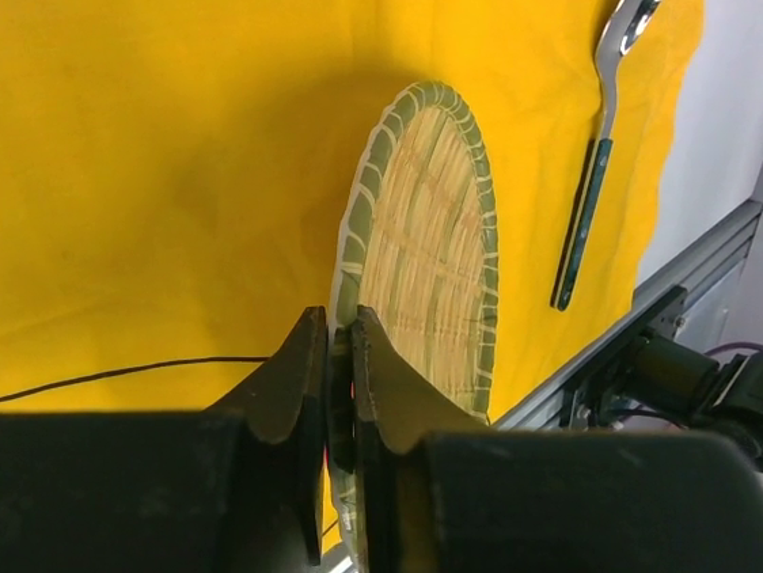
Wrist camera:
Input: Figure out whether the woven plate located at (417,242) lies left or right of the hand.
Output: right
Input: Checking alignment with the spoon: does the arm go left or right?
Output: right
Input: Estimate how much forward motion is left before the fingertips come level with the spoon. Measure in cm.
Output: 18 centimetres
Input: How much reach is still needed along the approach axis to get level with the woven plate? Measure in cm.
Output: 6 centimetres
